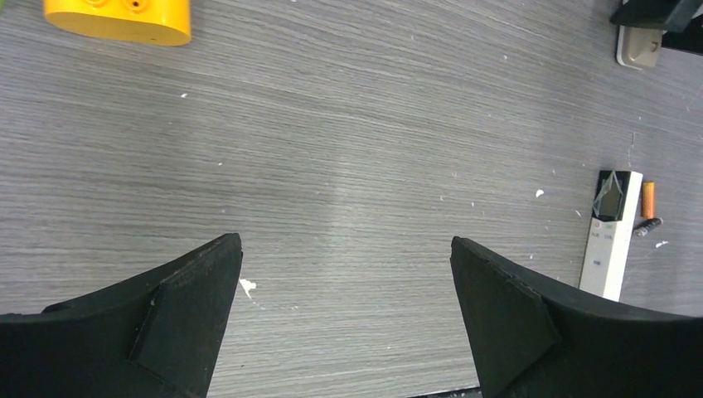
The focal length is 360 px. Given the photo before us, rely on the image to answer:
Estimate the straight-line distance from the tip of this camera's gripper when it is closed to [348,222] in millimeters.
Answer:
118

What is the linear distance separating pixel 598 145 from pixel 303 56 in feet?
1.05

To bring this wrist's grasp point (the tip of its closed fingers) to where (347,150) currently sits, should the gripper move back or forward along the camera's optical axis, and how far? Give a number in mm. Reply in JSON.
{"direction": "forward", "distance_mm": 112}

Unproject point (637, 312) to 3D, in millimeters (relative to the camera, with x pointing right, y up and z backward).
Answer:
(58, -23, -72)

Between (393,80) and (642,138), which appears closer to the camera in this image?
(393,80)

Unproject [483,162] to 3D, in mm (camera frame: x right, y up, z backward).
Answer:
(116, 33, -312)

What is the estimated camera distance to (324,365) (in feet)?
0.89

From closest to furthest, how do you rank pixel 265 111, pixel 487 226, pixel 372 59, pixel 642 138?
pixel 265 111 → pixel 372 59 → pixel 487 226 → pixel 642 138

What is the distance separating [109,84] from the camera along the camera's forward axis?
0.654ft

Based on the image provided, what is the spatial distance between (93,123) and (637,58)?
0.47 m

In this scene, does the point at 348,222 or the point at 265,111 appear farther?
the point at 348,222

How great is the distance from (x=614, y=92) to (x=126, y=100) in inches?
17.52

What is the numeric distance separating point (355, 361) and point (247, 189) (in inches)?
6.28

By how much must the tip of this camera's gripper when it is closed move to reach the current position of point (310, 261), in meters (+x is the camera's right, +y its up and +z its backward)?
(-0.026, -0.026, -0.109)

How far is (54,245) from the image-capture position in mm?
197

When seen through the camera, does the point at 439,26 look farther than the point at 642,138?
No

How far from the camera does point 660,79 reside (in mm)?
403

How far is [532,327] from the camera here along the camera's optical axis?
0.273 ft

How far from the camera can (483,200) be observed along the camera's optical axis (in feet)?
1.04

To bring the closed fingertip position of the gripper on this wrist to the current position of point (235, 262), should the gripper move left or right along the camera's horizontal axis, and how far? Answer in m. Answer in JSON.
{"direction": "left", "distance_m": 0.043}

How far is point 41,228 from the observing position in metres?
0.19

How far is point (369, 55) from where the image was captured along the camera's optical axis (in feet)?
0.85

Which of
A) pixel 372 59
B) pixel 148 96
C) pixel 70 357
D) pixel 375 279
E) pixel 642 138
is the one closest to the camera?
pixel 70 357

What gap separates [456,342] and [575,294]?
0.26 metres

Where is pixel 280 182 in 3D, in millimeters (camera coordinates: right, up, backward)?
(-48, 12, -244)

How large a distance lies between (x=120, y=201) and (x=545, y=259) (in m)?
0.37

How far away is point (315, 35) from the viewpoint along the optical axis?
24.2cm
